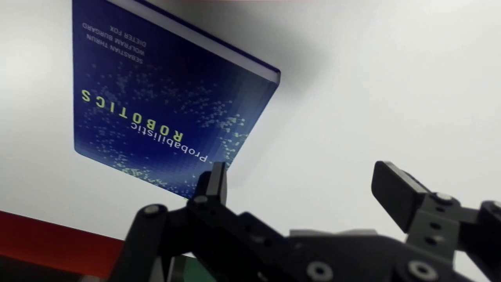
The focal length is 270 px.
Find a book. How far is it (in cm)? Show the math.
Position in the image: (156, 98)
Opposite edges: (72, 57), (242, 144)
Size in the image = √((242 − 72)² + (144 − 57)²) = 191 px
Actual size ≈ 20.2 cm
Distance from the camera = focal length × actual size / size in the image = 270 × 20.2 / 191 = 28.6 cm
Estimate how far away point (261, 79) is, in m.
0.260
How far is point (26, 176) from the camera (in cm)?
50.5
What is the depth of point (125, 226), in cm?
55.8
